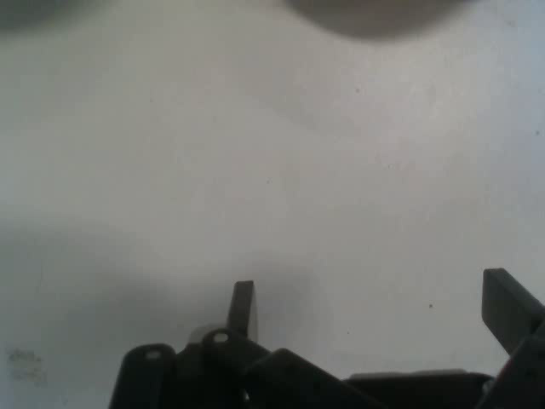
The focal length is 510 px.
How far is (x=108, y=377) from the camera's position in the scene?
0.288 m

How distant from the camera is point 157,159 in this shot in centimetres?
27.8

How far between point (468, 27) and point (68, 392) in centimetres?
30.0

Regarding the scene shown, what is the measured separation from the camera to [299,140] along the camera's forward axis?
28.6 centimetres

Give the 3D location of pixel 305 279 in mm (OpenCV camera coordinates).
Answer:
(18, 43, 295)

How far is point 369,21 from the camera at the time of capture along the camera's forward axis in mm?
283

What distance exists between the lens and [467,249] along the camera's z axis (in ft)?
0.997

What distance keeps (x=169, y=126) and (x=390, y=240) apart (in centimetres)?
14.0

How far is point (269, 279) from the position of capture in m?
0.292

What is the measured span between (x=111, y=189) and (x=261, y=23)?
0.393ft

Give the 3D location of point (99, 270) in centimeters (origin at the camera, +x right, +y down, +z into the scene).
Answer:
(-9.4, 3.6, 28.1)

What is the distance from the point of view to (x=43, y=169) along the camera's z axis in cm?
27.2

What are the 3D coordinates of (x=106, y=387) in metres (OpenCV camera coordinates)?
(-0.093, 0.102, 0.288)

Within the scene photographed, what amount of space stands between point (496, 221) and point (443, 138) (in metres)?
0.059

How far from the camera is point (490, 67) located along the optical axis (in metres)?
0.294

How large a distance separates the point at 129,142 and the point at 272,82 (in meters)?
0.083

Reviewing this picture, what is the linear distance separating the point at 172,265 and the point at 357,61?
152 millimetres

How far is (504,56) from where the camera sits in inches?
11.58
